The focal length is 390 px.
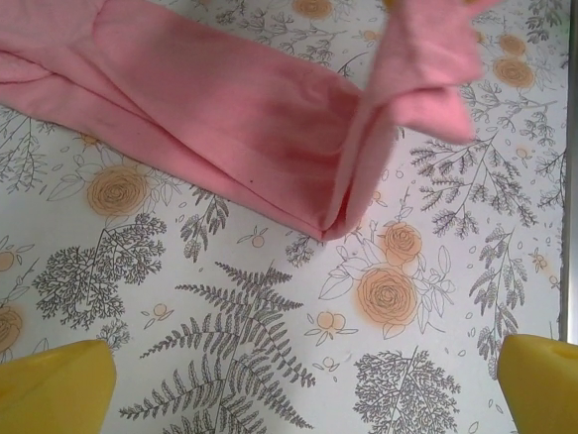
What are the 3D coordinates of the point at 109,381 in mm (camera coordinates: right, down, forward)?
(-44, 41, 95)

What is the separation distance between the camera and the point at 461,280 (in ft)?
0.834

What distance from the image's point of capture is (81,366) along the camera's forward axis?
3.32 inches

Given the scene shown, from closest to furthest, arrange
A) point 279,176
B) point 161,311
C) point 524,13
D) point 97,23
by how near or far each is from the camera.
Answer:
point 161,311 < point 279,176 < point 97,23 < point 524,13

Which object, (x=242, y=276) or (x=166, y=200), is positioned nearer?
(x=242, y=276)

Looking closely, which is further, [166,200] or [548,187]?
[548,187]

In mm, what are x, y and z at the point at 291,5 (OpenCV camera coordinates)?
(3, -207, 374)

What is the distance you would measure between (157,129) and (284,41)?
145 millimetres

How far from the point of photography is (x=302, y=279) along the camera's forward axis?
0.810ft

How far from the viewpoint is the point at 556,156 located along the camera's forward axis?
311 millimetres

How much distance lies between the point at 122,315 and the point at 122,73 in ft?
0.625

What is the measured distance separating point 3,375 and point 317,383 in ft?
0.567

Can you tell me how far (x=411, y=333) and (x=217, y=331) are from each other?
118mm

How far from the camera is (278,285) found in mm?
244

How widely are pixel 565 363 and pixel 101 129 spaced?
0.304 metres

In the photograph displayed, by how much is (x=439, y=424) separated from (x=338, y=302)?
0.286 feet

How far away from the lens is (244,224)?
0.859ft

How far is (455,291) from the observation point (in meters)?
0.250

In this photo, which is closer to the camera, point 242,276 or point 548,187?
point 242,276

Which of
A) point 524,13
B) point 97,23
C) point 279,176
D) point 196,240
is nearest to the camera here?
point 196,240

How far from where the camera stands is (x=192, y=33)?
0.338 meters

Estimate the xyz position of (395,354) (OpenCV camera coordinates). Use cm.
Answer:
(6.4, 8.2, 23.0)

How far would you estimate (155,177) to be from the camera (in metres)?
0.273
